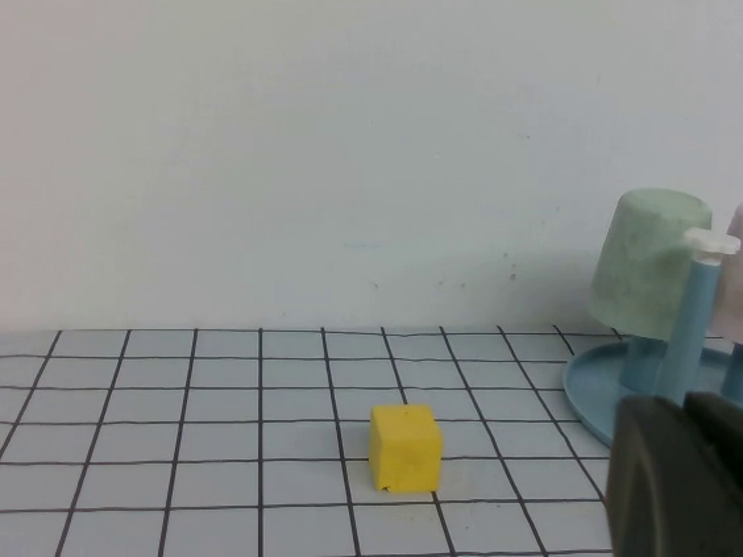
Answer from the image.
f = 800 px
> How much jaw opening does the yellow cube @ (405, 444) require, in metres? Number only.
0.040
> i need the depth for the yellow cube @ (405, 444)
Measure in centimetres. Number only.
44.3
